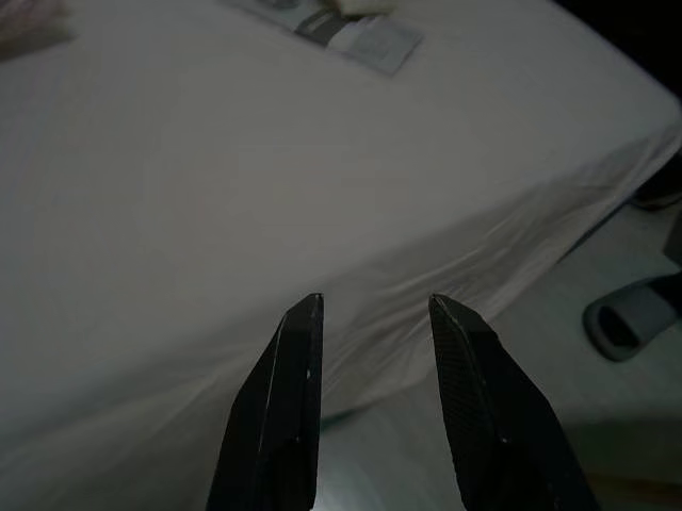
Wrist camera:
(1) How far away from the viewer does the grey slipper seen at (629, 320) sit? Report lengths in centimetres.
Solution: 84.2 centimetres
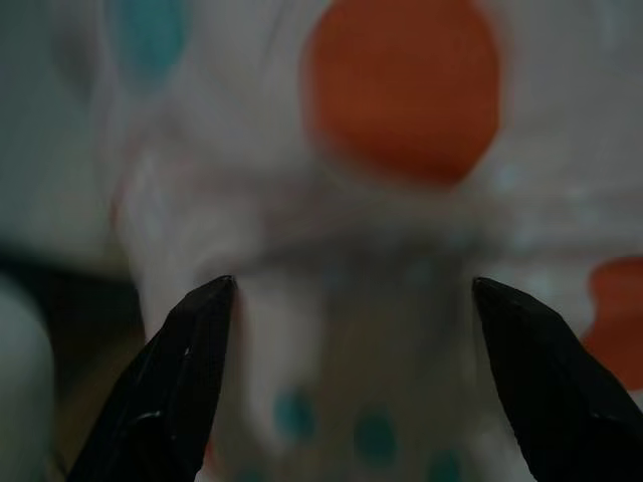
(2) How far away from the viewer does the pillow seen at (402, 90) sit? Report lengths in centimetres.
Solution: 10.3 centimetres
